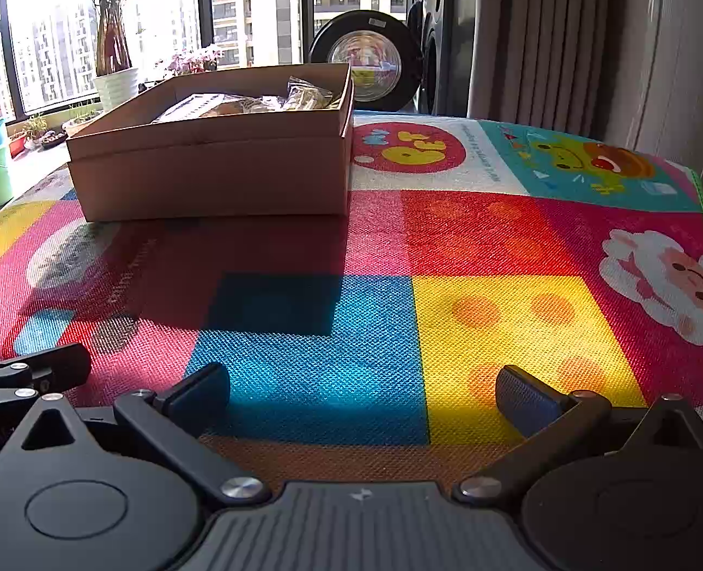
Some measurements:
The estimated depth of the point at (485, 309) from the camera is 19cm.
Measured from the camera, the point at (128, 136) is 22cm away.
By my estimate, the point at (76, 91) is 248cm from the camera.
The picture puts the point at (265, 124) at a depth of 22cm.
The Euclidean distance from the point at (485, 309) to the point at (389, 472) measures 9cm.
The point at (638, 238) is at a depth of 23cm.
